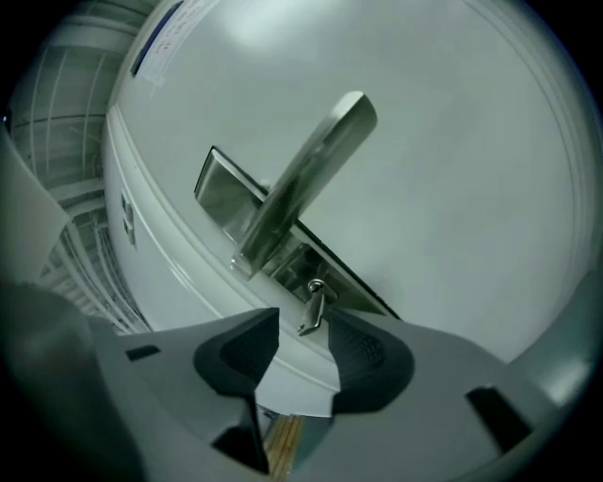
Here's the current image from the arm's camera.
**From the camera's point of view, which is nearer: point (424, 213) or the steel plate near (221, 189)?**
Point (424, 213)

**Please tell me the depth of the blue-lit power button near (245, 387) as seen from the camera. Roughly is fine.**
I can't see the blue-lit power button here.

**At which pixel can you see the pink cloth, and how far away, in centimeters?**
I can't see the pink cloth here.

